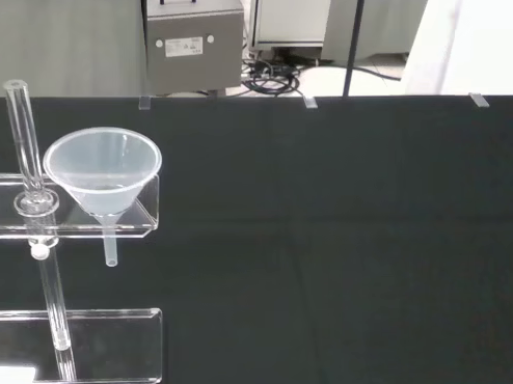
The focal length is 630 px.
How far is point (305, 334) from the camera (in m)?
0.658
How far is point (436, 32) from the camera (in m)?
1.399
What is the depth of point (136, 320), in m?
0.664
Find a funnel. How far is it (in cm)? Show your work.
Pixel: (102, 166)
Endpoints: (81, 206), (160, 154)
Apparent span = sqrt((160 - 81)^2 + (206 - 154)^2) = 95 px
Actual span: about 7.3 cm
Distance from the camera = focal length * actual span / apparent span = 630 * 7.3 / 95 = 48.4 cm
